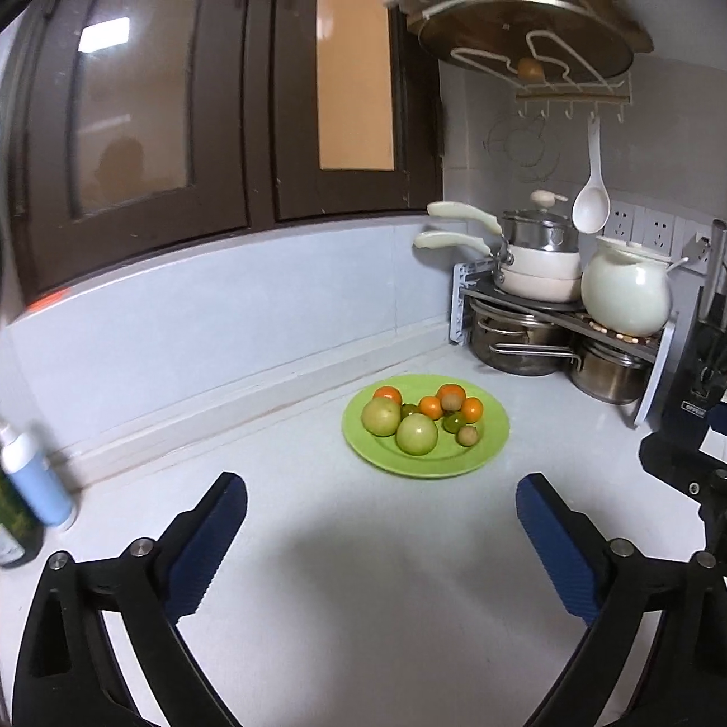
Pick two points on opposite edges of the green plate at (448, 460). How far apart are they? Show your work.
Actual span: about 22.2 cm
Edges: (342, 426), (509, 426)
Apparent span = 509 - 342 = 167 px
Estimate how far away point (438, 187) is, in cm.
62.6
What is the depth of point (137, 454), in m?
0.385
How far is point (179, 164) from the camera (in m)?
0.353
